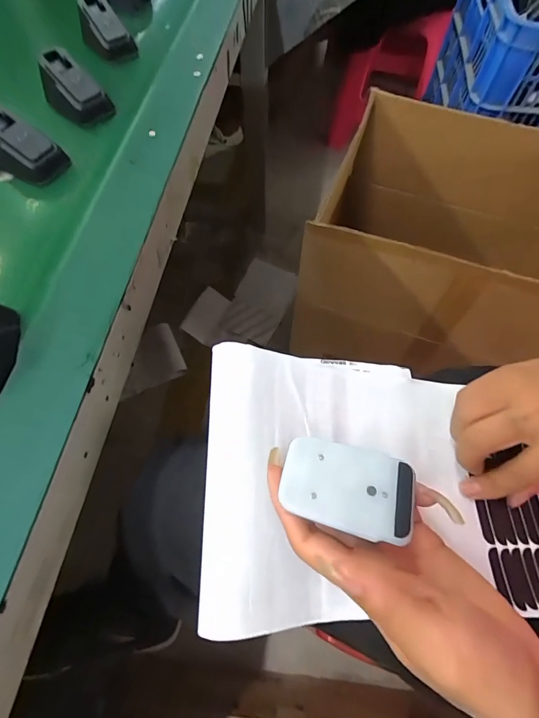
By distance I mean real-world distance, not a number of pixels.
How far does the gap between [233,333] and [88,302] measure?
0.844 metres

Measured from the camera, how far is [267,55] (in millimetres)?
743

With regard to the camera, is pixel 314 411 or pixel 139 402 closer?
pixel 314 411

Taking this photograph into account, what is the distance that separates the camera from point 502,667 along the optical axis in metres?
0.147

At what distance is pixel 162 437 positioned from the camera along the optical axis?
1.001m

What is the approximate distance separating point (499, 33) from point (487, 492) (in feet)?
2.297

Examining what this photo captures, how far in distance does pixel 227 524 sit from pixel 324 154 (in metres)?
1.464

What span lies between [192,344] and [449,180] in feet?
2.443

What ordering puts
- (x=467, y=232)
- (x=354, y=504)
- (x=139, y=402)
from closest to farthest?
(x=354, y=504) → (x=467, y=232) → (x=139, y=402)

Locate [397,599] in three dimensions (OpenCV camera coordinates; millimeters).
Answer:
(55, 103, 157)

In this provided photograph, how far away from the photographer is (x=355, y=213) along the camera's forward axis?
0.892 m

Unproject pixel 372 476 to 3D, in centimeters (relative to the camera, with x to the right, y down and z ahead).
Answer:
(5.6, 6.3, 19.8)

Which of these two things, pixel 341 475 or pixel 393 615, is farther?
pixel 341 475

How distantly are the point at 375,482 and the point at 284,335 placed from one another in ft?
3.211

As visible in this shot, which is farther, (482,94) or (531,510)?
(482,94)

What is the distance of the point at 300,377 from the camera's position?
0.272 m

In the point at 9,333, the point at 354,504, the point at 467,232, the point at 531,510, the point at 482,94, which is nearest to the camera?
the point at 354,504

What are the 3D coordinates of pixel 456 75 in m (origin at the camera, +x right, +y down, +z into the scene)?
(0.387, -0.586, 0.761)

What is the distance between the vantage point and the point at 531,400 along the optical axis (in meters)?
0.245

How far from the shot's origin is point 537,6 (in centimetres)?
66.2

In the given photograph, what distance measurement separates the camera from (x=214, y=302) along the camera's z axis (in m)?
1.126

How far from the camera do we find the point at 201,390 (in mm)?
1040

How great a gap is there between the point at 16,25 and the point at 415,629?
1.265m
